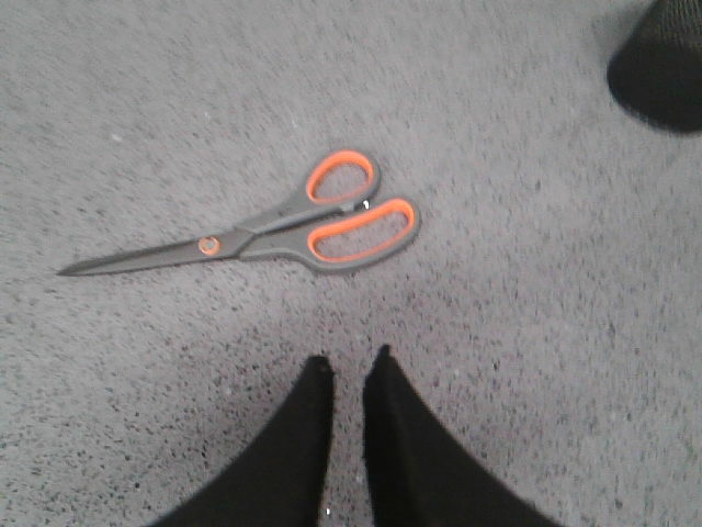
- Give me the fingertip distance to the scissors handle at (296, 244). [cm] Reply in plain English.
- The gap is 19.1 centimetres.
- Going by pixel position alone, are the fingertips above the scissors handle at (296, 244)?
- No.
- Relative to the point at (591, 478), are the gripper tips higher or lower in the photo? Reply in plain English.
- The gripper tips are higher in the photo.
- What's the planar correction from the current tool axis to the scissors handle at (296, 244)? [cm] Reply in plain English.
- Move 2.8 centimetres left and 3.5 centimetres down.
